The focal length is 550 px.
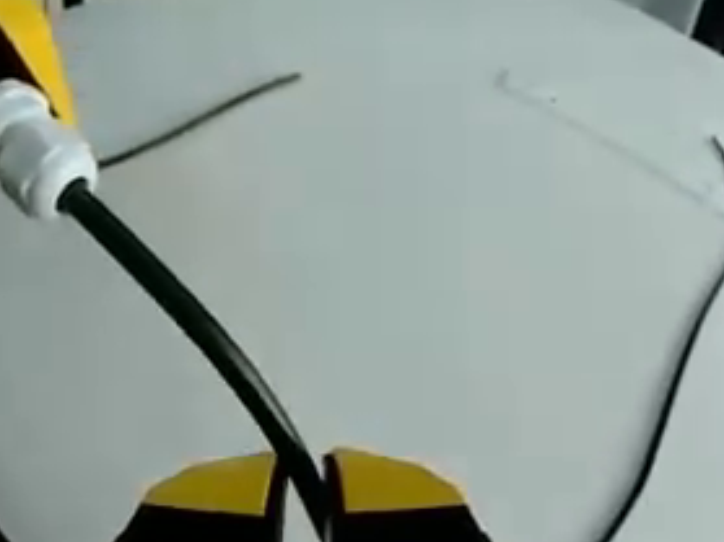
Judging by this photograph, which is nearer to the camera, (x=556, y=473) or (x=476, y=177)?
(x=556, y=473)

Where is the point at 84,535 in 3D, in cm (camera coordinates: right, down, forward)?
(-12.1, 12.9, 21.1)

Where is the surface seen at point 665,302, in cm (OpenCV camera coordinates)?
(23.6, 3.2, 38.2)

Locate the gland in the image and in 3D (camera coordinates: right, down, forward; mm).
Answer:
(32, 149), at (-65, -23, 93)

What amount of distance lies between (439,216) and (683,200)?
0.918 ft

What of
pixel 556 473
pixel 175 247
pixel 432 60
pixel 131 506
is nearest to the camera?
pixel 131 506

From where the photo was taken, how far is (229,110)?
0.441 meters

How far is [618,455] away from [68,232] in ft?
1.224

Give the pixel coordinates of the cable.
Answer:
[185, 312]

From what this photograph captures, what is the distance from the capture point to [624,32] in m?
0.796

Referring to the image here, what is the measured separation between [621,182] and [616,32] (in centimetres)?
46.7

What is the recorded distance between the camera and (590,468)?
285 millimetres

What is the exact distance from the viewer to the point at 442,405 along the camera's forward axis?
298 mm

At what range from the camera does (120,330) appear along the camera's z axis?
0.287 m

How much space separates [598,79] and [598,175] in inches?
8.96

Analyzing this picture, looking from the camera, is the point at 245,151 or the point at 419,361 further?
the point at 245,151

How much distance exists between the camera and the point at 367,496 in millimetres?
92

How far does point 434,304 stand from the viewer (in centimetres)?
34.5

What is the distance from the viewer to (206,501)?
0.278 ft
